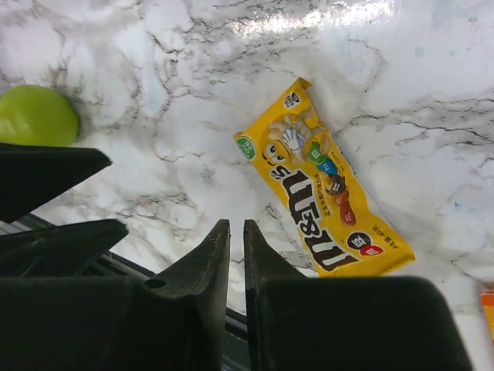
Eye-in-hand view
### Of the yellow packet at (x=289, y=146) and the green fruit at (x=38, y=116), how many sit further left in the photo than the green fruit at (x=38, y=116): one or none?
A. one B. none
B

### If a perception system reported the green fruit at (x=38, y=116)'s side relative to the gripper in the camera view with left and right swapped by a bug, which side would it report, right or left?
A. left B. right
B

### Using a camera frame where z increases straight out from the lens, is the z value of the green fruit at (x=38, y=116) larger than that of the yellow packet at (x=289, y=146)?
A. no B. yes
B

